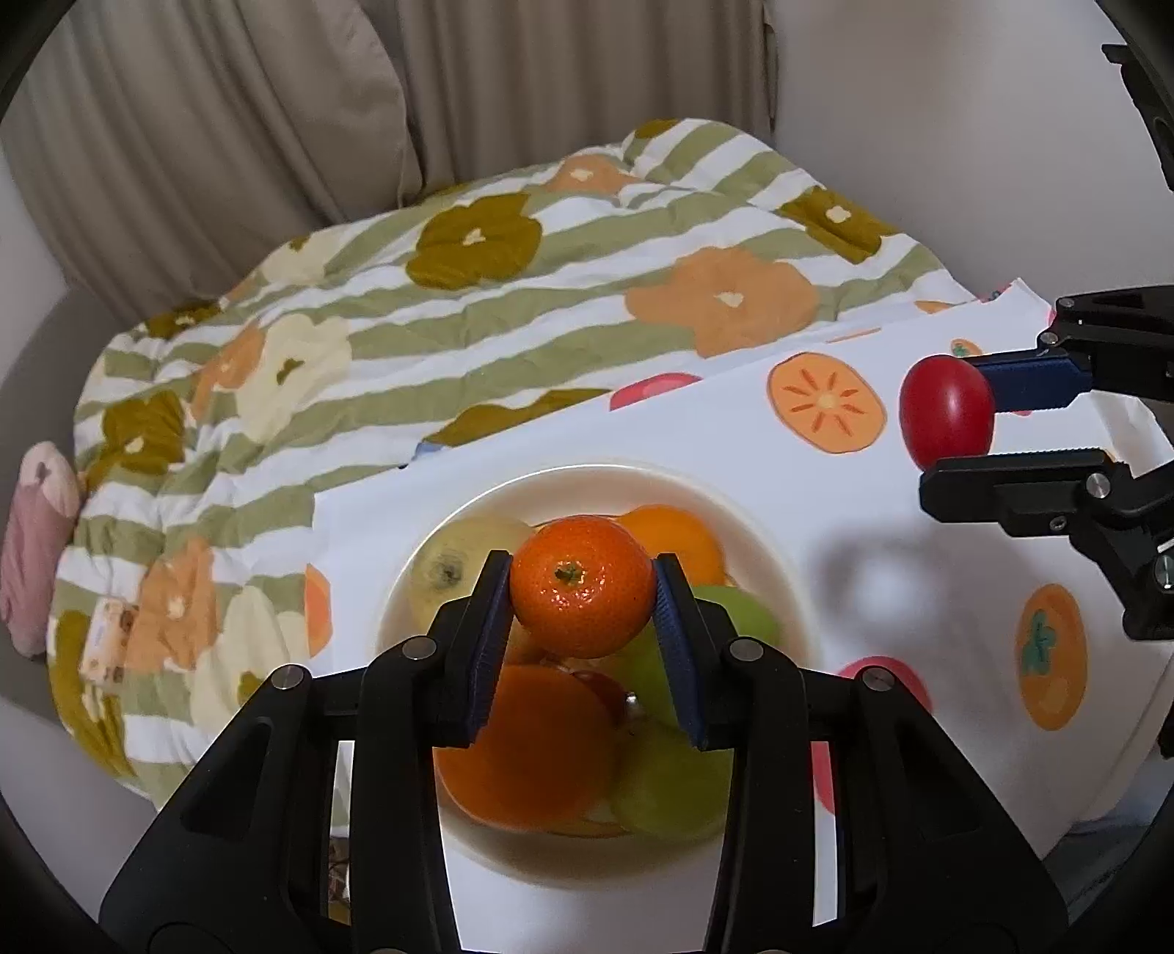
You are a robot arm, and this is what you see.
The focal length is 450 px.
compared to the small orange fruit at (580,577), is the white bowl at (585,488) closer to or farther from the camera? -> farther
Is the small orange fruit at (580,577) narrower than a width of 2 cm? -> no
